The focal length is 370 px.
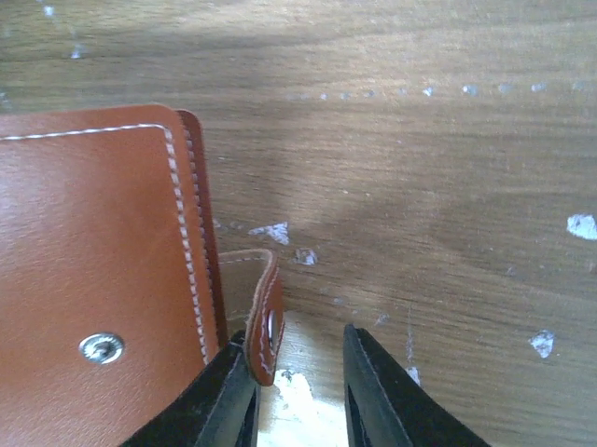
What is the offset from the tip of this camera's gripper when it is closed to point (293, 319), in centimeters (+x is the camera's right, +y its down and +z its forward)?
(-0.3, -0.4, 1.7)

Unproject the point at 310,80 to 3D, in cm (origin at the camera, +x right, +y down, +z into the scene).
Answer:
(0.3, -4.3, 10.8)

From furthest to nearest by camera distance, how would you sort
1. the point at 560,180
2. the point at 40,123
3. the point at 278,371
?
the point at 278,371 > the point at 560,180 > the point at 40,123

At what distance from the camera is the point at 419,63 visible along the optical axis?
0.100m

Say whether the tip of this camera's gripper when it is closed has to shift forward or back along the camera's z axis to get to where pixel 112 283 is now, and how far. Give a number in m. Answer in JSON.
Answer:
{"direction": "back", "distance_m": 0.017}

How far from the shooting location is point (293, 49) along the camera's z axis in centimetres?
11.0

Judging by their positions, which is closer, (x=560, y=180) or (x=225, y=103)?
(x=560, y=180)

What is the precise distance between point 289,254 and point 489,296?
57 millimetres

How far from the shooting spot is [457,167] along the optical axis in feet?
0.321

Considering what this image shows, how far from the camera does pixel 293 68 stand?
11.0 centimetres

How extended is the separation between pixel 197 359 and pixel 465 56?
10.5 cm

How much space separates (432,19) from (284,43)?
4.3 centimetres

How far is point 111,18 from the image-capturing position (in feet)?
0.420

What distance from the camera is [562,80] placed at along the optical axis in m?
0.090

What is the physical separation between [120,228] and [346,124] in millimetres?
66

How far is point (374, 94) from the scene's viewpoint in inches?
4.06

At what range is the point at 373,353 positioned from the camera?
76 mm

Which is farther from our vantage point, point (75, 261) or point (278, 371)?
point (278, 371)

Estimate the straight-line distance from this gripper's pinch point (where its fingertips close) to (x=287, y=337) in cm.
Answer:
1.8

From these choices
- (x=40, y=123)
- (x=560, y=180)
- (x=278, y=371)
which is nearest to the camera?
(x=40, y=123)

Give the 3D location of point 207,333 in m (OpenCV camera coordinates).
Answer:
(-0.023, 0.027, 0.089)

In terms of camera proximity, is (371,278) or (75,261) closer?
(75,261)

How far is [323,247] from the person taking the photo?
0.109 m

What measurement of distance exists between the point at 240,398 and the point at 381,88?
0.284 feet

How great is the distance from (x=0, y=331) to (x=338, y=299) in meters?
0.081

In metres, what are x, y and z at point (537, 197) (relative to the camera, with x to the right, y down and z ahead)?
(0.061, -0.007, 0.093)

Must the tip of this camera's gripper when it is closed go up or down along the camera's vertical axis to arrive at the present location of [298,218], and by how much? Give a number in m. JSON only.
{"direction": "up", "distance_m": 0.035}
